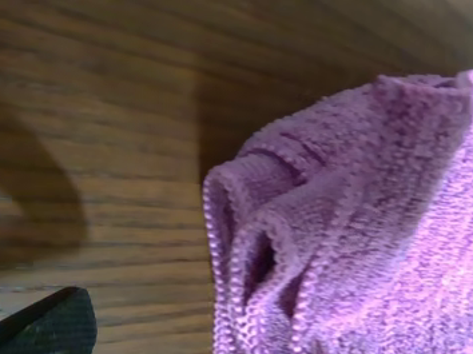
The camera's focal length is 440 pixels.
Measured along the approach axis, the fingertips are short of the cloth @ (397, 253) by 2 centimeters.
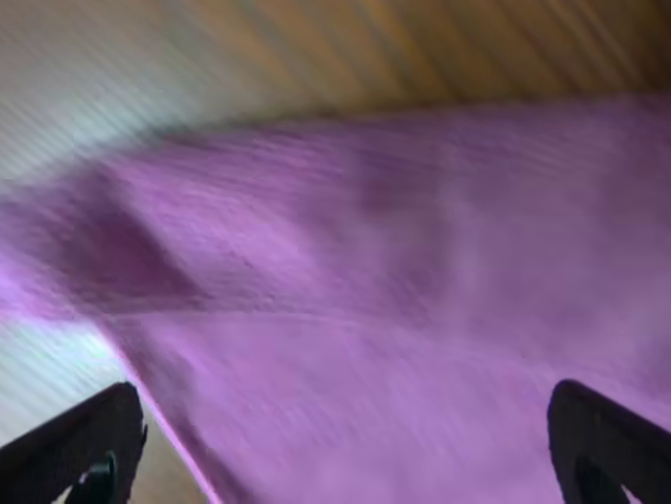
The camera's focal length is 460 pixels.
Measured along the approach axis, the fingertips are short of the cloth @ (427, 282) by 8 centimeters.
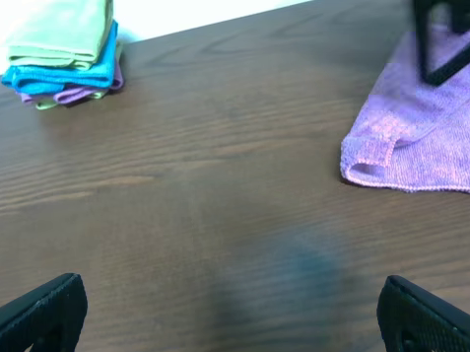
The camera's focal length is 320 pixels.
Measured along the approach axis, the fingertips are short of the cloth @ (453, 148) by 20 centimeters.
